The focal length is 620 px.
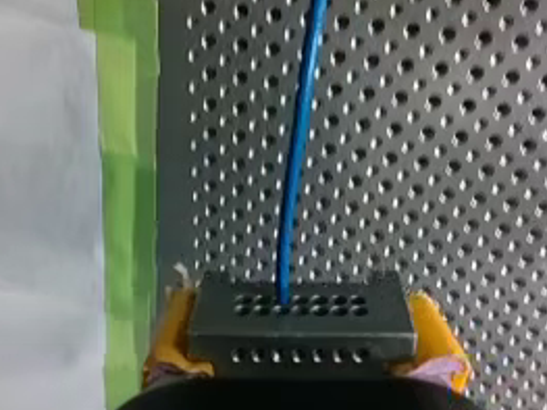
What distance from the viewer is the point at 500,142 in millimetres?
385

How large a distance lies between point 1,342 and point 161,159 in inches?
10.91

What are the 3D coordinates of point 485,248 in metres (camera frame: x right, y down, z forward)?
(0.144, 0.030, 0.422)

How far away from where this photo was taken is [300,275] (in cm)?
46.6

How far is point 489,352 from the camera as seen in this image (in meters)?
0.465

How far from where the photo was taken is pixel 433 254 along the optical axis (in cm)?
43.3

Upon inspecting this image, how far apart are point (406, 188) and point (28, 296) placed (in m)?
0.340

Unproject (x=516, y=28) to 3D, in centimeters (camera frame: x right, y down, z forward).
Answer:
(13.5, -9.8, 34.7)

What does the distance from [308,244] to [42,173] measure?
20.5cm

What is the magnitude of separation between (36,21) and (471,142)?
285 mm

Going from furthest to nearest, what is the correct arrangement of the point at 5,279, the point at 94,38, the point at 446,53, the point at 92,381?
the point at 92,381
the point at 5,279
the point at 94,38
the point at 446,53

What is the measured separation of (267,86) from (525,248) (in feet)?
0.664

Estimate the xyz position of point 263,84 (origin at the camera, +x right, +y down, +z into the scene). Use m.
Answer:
(-0.006, -0.076, 0.395)

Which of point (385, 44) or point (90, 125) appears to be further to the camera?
point (90, 125)

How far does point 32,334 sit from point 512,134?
438 millimetres

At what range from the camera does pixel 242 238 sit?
463mm

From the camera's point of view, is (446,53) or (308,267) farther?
(308,267)

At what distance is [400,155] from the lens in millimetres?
400

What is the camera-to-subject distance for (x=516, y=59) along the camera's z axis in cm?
35.5

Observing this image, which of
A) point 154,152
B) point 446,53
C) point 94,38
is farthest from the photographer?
point 154,152

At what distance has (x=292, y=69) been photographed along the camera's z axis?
1.267 feet

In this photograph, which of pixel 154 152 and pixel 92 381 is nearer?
pixel 154 152

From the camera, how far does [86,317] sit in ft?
1.764
